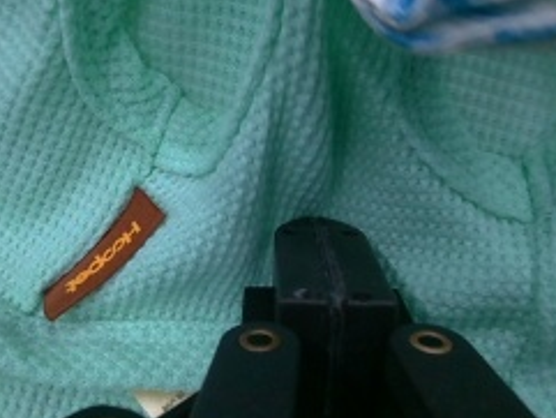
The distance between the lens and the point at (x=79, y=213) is 11 centimeters.
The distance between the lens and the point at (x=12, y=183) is 13 centimeters.
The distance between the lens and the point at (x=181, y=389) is 9 centimeters.
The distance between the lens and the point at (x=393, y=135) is 10 centimeters.
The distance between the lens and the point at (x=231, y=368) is 6 centimeters.
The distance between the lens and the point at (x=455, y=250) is 9 centimeters.
